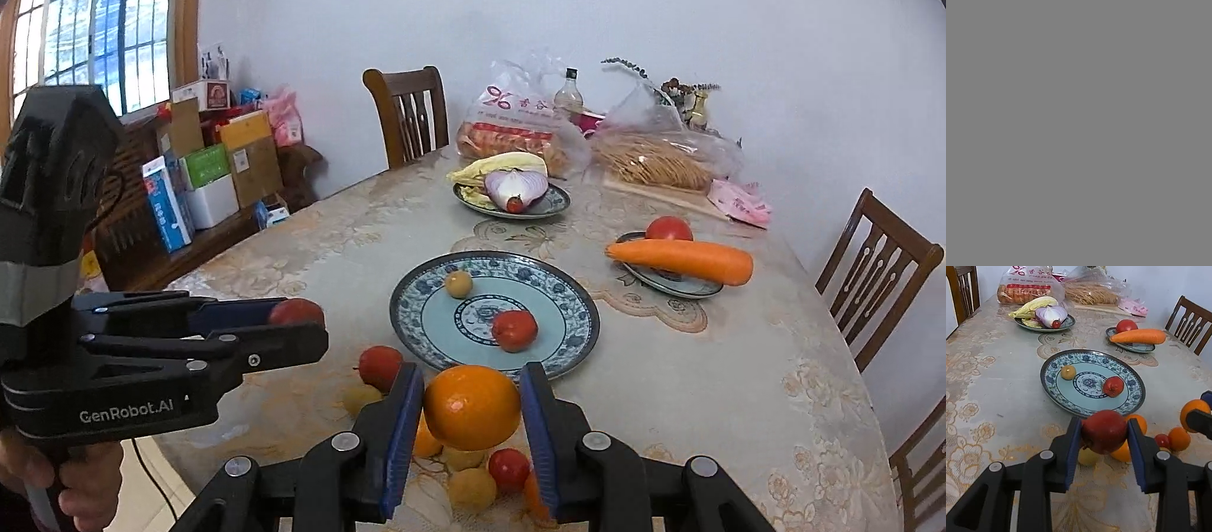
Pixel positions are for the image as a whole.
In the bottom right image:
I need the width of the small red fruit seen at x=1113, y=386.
Around 3.2 centimetres.
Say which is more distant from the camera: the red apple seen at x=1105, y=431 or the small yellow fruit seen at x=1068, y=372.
The small yellow fruit.
